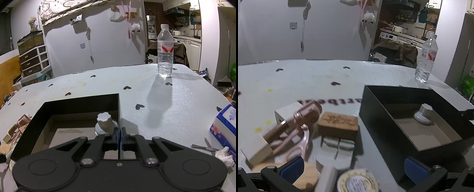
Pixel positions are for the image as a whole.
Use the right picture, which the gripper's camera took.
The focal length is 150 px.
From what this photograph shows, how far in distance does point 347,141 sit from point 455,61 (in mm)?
1888

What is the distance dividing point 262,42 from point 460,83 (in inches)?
88.38

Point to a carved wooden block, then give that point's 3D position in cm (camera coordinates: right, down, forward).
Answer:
(338, 123), at (-2.7, 4.2, 22.8)

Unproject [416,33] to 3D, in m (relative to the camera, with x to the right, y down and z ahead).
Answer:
(1.197, -1.298, 2.707)

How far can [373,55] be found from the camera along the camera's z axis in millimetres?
1302

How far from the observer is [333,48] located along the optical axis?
118.7cm

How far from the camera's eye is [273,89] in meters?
0.362

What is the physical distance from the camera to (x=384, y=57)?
1.247 metres

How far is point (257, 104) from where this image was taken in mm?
292

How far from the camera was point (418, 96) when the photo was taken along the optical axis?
35.0 cm

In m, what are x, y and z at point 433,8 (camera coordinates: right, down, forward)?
(1.109, -1.329, 1.743)

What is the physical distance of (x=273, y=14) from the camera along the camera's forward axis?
0.897m

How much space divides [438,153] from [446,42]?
1940mm

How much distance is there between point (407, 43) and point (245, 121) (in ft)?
4.546

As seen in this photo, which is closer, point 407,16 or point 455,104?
point 455,104

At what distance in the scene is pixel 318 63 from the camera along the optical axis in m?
0.592

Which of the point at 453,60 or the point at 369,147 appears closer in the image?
the point at 369,147

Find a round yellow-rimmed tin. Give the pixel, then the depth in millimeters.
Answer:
(358, 185), 156 millimeters

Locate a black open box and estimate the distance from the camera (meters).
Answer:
(375, 104), 0.250 meters

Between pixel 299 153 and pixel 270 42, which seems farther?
pixel 270 42
